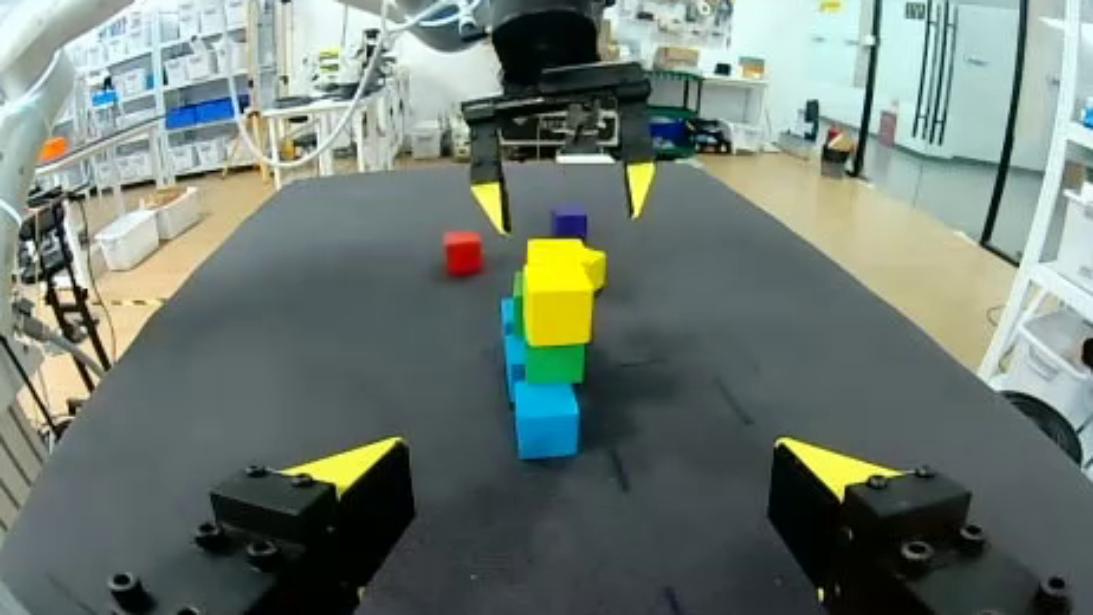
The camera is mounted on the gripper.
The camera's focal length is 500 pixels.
Suppose a cable pulls the purple cube seen at (571, 223) and the yellow cube seen at (559, 294) toward the lens at the same speed. Does the yellow cube seen at (559, 294) arrive first? Answer: yes
To bring the camera into contact with one of the yellow cube seen at (559, 294) or the purple cube seen at (571, 223), which needs more travel? Answer: the purple cube
